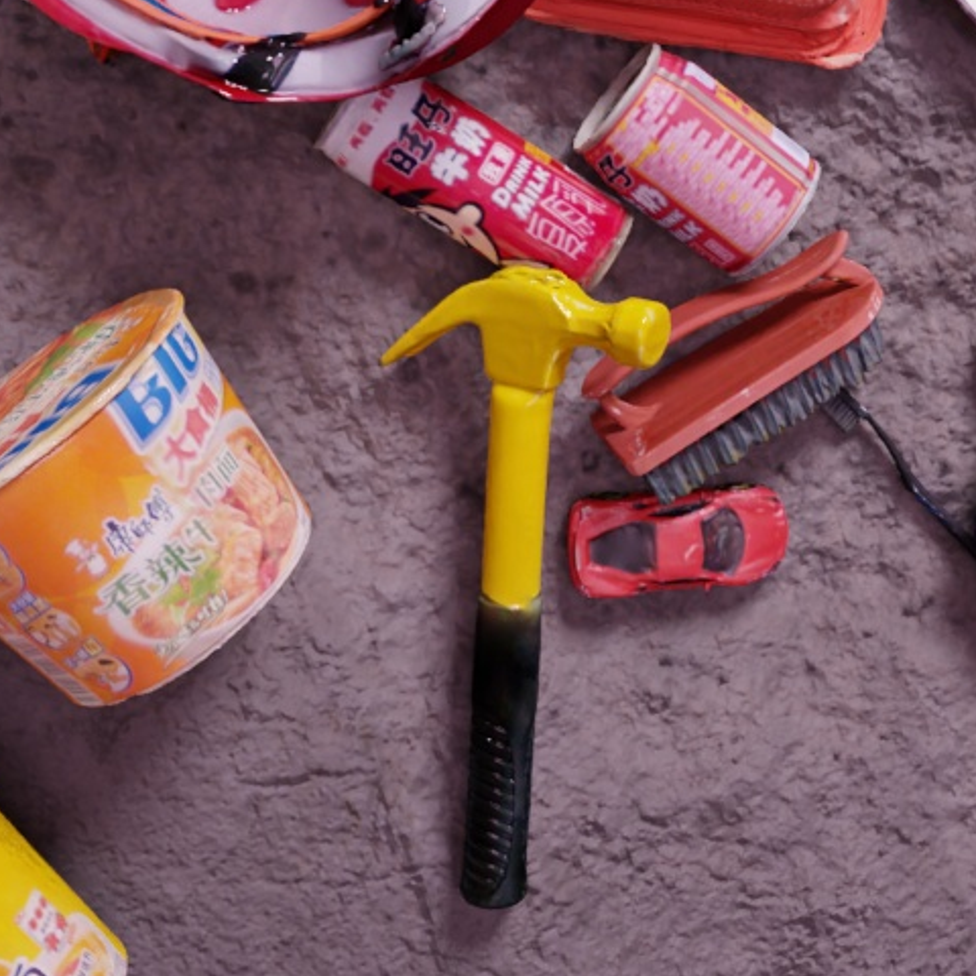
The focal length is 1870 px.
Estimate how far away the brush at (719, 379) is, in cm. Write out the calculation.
Opposite edges: (607, 448), (872, 273)
Physical size across the view ~ 14.4 cm
Size in the image = sqrt((872 - 607)**2 + (448 - 273)**2) = 318 px
Depth = focal length * physical size / size in the image = 1870 * 14.4 / 318 = 84.7 cm
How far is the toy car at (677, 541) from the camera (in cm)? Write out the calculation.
Opposite edges: (567, 548), (789, 534)
Physical size across the view ~ 10.4 cm
Size in the image = sqrt((789 - 567)**2 + (548 - 534)**2) = 222 px
Depth = focal length * physical size / size in the image = 1870 * 10.4 / 222 = 87.6 cm
